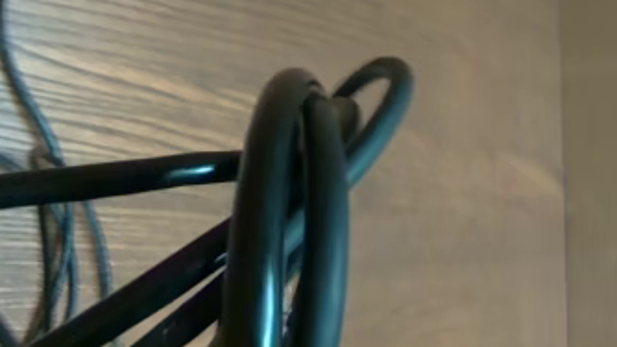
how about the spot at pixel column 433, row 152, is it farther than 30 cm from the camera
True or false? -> True.
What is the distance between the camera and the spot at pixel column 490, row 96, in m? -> 0.741 m.
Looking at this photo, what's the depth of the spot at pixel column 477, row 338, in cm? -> 69.0 cm.
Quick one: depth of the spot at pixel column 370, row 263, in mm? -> 539 mm.
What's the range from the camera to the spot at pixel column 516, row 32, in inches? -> 31.9 in.
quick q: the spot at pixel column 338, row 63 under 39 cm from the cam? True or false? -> False.
